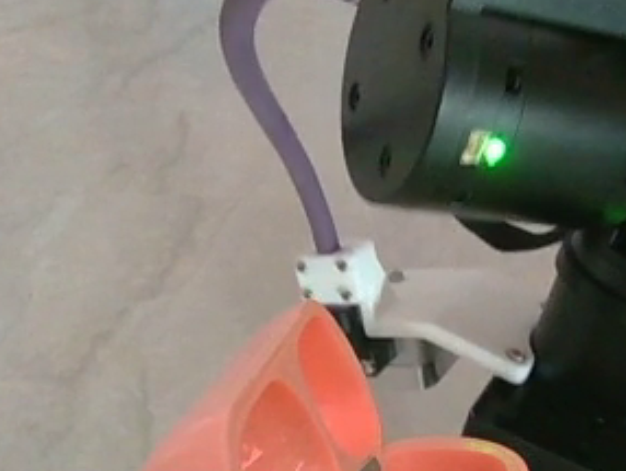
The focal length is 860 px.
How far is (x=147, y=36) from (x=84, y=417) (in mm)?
370

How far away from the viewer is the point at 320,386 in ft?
0.349

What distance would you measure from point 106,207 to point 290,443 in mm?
429

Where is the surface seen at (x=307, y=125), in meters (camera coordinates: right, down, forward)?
(-0.002, -0.071, 0.591)

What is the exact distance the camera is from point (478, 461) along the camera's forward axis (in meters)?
0.108

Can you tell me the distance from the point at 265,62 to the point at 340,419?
570mm

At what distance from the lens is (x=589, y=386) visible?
228mm

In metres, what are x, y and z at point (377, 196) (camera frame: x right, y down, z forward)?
(0.014, -0.008, 0.188)

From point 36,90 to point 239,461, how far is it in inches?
22.24

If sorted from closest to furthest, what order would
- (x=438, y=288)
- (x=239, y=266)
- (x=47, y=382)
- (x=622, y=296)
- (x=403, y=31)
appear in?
(x=403, y=31) → (x=622, y=296) → (x=438, y=288) → (x=47, y=382) → (x=239, y=266)

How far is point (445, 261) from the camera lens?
1.582ft

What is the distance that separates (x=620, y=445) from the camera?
221mm

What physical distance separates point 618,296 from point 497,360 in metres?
0.041

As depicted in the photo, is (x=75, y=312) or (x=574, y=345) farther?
(x=75, y=312)

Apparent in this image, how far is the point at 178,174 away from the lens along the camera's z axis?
0.531 m

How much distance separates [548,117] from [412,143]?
0.090 feet

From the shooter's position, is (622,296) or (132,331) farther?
(132,331)

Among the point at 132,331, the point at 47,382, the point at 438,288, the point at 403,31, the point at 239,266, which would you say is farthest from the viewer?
the point at 239,266

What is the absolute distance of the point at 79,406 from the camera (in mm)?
380

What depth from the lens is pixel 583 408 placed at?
230mm

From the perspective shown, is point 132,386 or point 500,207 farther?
point 132,386

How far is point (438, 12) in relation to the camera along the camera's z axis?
16.6 cm

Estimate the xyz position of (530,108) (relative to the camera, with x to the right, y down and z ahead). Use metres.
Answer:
(0.043, -0.025, 0.169)
